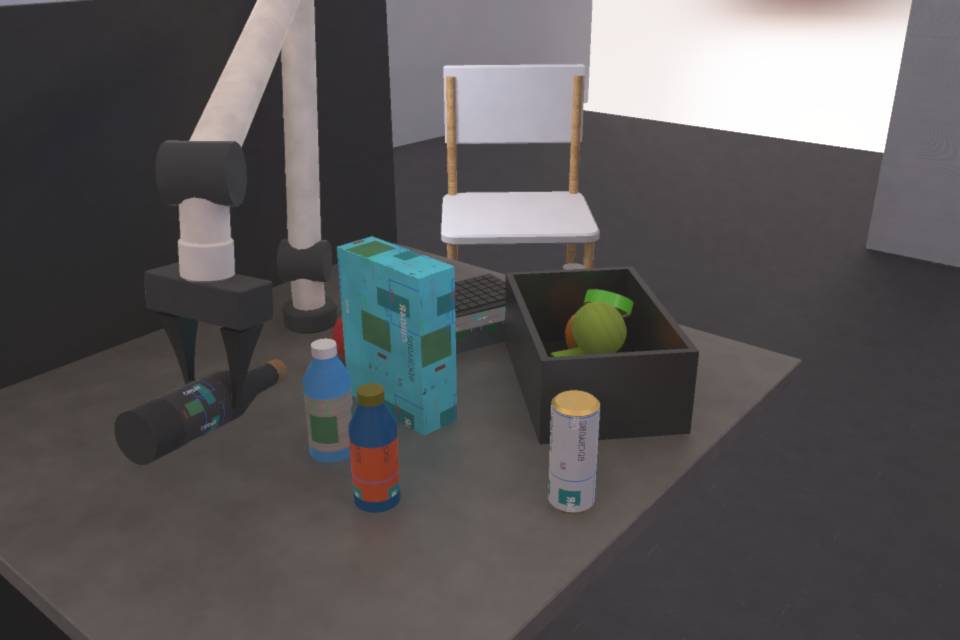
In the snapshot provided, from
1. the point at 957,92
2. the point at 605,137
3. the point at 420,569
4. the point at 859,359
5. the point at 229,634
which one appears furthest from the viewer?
the point at 605,137

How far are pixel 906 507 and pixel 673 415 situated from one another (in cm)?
120.3

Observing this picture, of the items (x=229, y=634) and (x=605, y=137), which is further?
(x=605, y=137)

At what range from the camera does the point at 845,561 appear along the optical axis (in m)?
1.860

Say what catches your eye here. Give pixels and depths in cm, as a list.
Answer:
- can [573, 451]: 95.4 cm
- bottle [189, 412]: 94.2 cm

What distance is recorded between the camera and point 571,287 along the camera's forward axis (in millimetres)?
1359

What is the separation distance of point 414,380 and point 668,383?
322 mm

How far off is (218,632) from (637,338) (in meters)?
0.745

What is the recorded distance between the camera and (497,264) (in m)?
3.480

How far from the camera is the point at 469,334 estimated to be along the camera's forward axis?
136.1cm

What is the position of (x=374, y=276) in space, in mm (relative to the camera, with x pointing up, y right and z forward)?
(55, -134, 1117)

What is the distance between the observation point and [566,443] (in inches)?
37.51

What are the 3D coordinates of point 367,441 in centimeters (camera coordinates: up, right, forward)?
(-13.3, -12.3, 95.8)

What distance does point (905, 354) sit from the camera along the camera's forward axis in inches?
107.98

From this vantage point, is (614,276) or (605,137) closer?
(614,276)

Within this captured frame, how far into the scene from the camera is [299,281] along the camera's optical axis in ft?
4.629

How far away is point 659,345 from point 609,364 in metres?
0.163

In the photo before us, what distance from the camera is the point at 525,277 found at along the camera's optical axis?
52.88 inches
